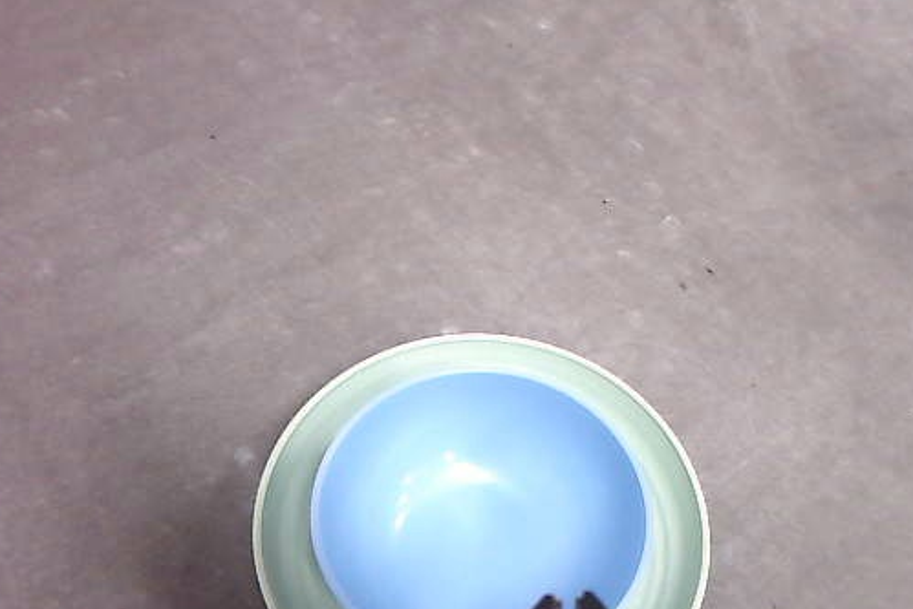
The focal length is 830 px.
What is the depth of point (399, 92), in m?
0.556
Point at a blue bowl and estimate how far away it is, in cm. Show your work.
Position in the image: (476, 492)
Endpoints: (325, 581), (621, 445)
Apparent size = sqrt((621 - 325)^2 + (581 - 445)^2) = 326 px
Actual size: about 14.3 cm
Distance from the camera = focal length * actual size / apparent size = 830 * 14.3 / 326 = 36.4 cm
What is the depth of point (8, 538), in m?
0.351
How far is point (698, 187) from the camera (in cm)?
55.9
